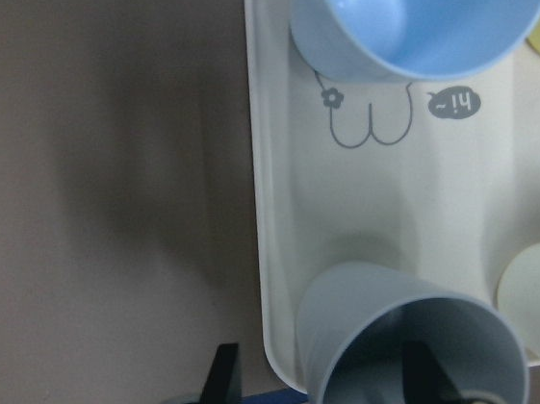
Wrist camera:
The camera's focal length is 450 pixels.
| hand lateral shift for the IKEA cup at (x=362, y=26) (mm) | right 23 |
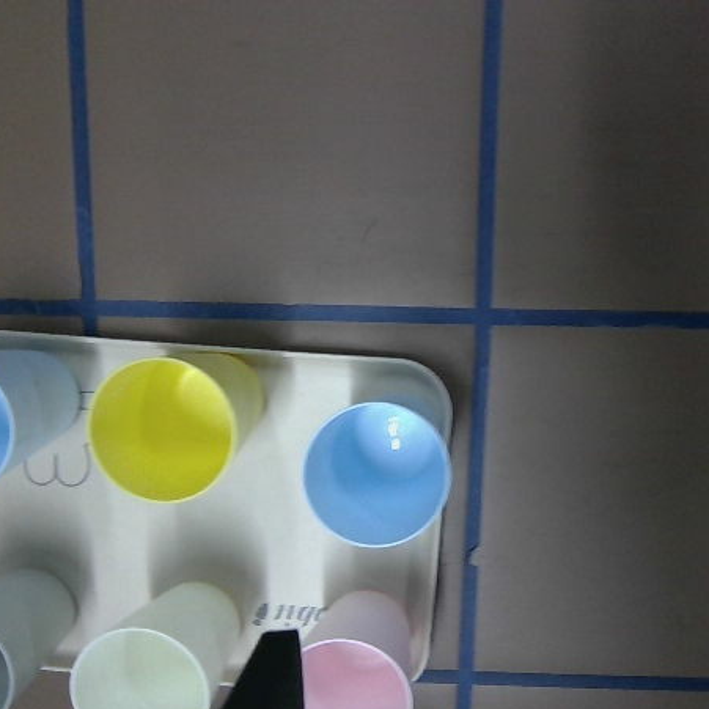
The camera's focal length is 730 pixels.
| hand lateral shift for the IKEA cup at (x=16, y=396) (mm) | left 238 |
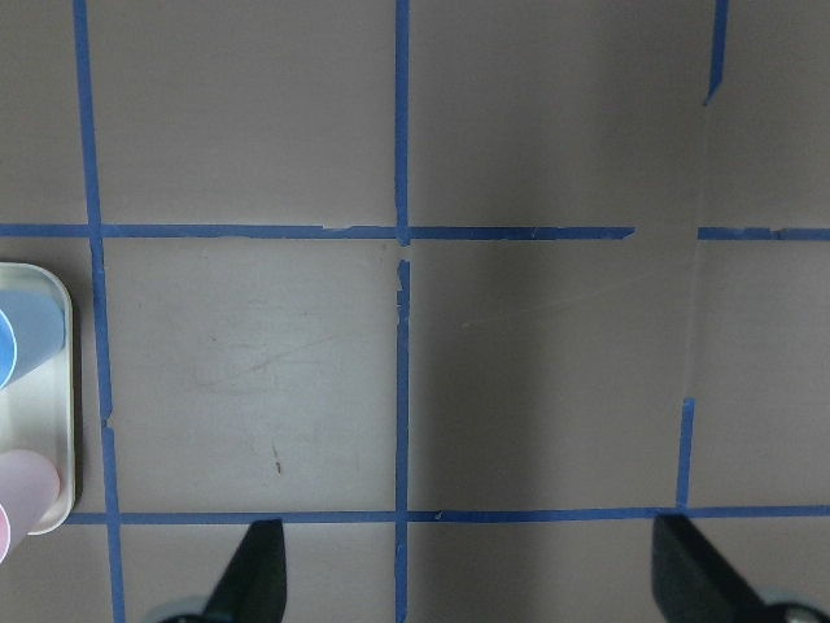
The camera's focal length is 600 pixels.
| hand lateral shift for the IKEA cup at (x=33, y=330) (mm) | left 282 |
